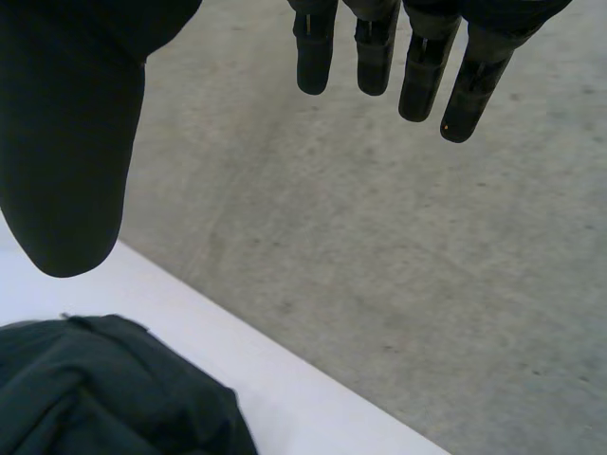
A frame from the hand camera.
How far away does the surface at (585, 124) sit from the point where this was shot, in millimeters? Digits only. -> 598
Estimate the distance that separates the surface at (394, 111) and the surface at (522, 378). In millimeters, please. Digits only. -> 518
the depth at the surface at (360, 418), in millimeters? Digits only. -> 629
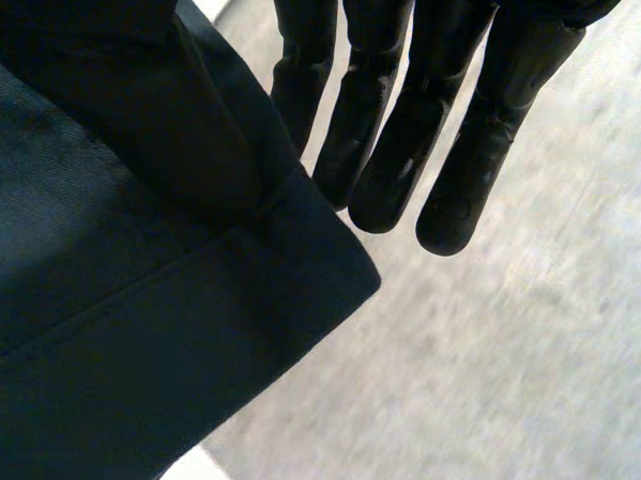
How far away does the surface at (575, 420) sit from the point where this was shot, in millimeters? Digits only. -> 596
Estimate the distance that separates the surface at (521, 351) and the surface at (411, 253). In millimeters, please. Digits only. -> 222
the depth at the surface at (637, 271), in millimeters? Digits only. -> 613
